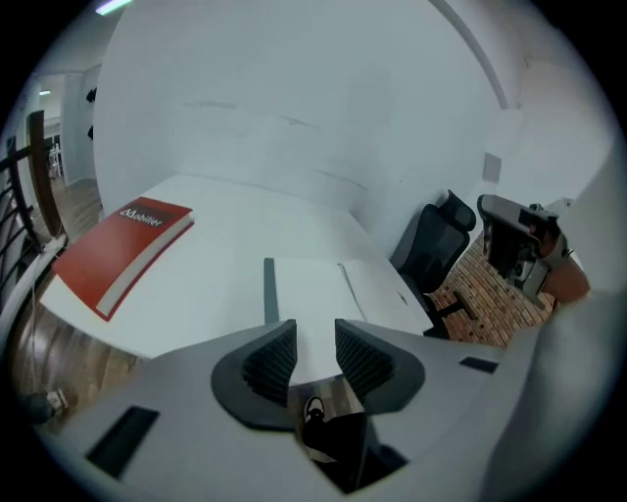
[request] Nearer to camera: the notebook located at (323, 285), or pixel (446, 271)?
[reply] The notebook located at (323, 285).
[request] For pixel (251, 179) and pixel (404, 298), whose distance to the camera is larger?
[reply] Pixel (251, 179).
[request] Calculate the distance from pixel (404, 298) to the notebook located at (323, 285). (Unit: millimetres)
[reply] About 222 mm.
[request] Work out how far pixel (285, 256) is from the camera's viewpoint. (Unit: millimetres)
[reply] About 300 mm.
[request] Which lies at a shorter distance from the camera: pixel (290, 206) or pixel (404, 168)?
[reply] Pixel (290, 206).
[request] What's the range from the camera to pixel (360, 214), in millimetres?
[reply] About 736 mm.
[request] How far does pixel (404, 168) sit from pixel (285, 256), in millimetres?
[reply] About 727 mm.
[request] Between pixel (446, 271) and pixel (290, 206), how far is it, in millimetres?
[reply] About 1149 mm.
